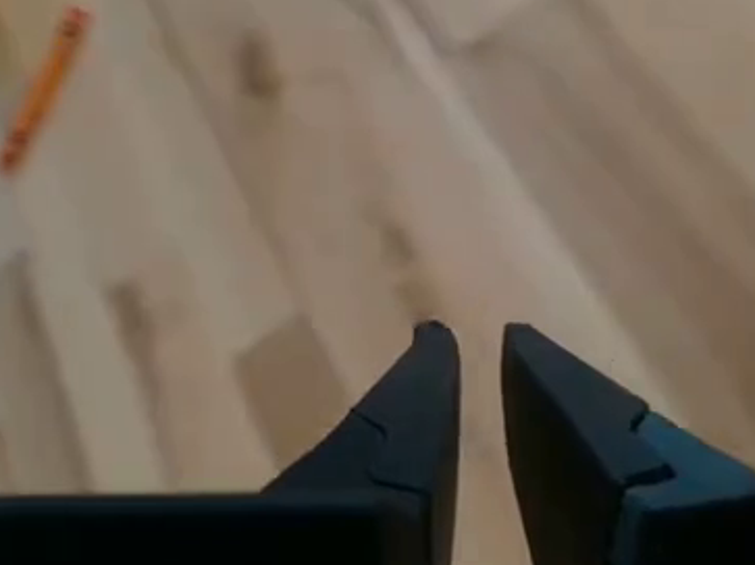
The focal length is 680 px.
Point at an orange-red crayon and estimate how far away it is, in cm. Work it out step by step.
Location: (75, 19)
Endpoints: (6, 170), (81, 11)
Apparent span = √((81 − 6)² + (170 − 11)²) = 176 px
Actual span ≈ 9.2 cm
Depth = focal length × actual span / apparent span = 680 × 9.2 / 176 = 35.5 cm
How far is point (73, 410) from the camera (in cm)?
29.7
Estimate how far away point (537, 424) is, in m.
0.084
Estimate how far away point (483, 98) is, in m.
0.234
